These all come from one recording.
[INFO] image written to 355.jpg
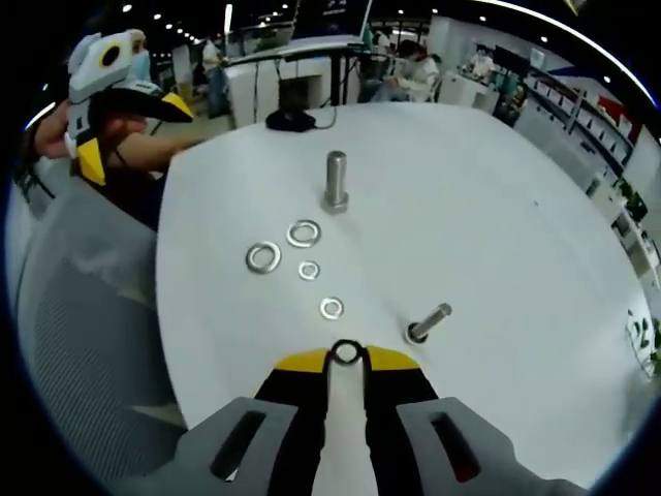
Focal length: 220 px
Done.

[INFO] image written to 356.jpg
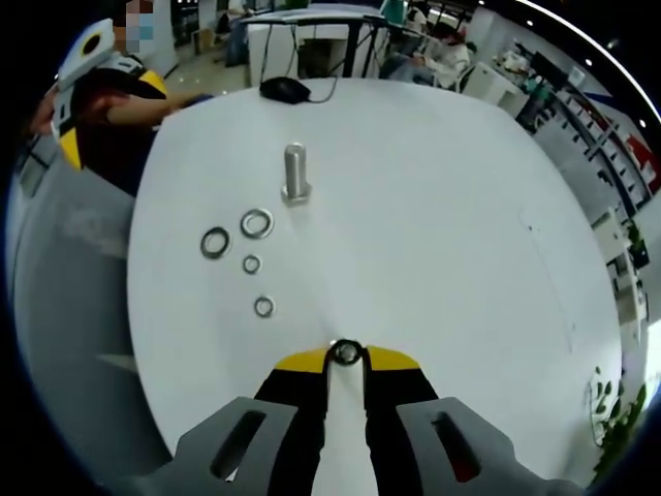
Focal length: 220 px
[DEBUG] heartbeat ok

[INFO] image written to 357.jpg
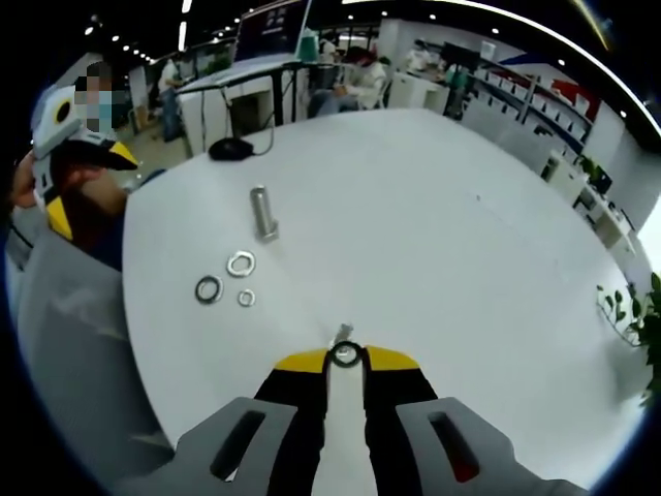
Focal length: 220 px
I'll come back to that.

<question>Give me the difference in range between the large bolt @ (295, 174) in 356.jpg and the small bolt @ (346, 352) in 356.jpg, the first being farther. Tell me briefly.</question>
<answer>Roughly 2.8 inches farther from the camera.</answer>
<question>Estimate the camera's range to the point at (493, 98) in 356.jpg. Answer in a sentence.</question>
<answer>Its depth is about 74.0 inches.</answer>
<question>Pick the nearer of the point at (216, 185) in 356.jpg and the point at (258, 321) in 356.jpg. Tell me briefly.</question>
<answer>The point at (258, 321) in 356.jpg, by the look of it.</answer>
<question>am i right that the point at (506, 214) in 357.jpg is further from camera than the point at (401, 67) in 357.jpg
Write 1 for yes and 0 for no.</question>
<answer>0</answer>
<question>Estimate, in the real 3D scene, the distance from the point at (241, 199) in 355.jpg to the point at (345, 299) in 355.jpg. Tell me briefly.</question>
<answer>Somewhere around 7.3 inches.</answer>
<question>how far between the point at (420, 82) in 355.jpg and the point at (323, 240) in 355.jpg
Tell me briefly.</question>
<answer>About 82.8 inches.</answer>
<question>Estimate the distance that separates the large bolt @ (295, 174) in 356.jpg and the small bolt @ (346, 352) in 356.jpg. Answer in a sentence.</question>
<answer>That's roughly 6.3 inches.</answer>
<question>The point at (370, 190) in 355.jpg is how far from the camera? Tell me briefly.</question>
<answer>10.6 inches, roughly.</answer>
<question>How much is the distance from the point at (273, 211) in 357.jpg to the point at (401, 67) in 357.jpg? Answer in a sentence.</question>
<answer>They're about 174.5 inches apart.</answer>
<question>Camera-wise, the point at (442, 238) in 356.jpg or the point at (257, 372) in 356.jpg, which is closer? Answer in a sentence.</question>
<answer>The point at (257, 372) in 356.jpg is in front.</answer>
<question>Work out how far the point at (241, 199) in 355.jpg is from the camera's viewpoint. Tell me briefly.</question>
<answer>About 10.2 inches.</answer>
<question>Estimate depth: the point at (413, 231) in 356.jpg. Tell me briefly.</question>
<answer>9.3 inches, roughly.</answer>
